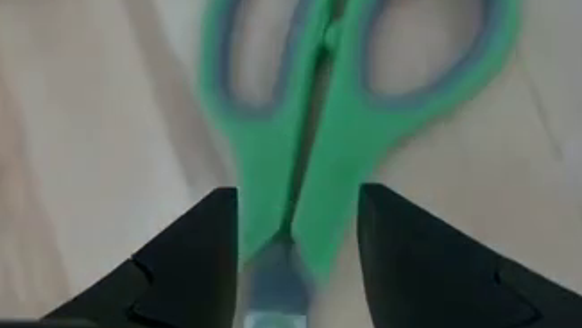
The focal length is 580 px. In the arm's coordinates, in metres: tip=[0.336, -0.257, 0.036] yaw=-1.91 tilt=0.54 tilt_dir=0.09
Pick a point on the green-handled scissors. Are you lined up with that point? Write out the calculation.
Green-handled scissors: pixel (298, 214)
Where the gripper would land: (322, 210)
Error right in the picture ≈ -0.006 m
Error up in the picture ≈ 0.000 m
Picture right, in the arm's axes = (cos(yaw), sin(yaw)) = (cos(-1.91), sin(-1.91)) = (-0.333, -0.943)
Picture up, in the arm's axes = (-sin(yaw), cos(yaw)) = (0.943, -0.333)
Move = error right * picture right + error up * picture up = -0.006 * (-0.333, -0.943) + 0.000 * (0.943, -0.333) = (0.002, 0.006) m
New position = tip + move = (0.336, -0.257) + (0.002, 0.006) = (0.338, -0.251) m
Length of the move = sqrt(0.002^2 + 0.006^2) = 0.006 m
Lined up (within 0.02 m)? 0.006 < 0.02, so yes
